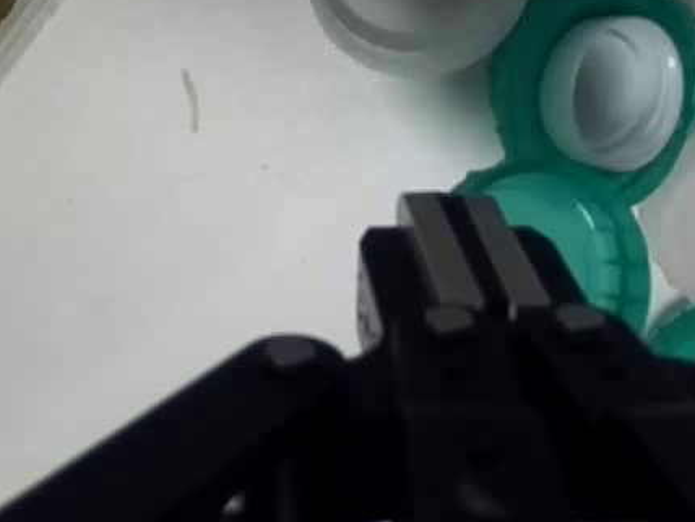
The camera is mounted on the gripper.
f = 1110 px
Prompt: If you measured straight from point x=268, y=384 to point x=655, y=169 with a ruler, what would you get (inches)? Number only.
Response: 4.5

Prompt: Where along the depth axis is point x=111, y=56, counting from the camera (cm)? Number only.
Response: 21.4

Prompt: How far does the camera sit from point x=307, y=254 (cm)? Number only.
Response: 23.7

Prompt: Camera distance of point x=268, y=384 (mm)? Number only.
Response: 119

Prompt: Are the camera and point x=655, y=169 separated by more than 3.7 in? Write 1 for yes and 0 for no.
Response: 1

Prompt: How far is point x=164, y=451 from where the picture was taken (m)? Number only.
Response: 0.106

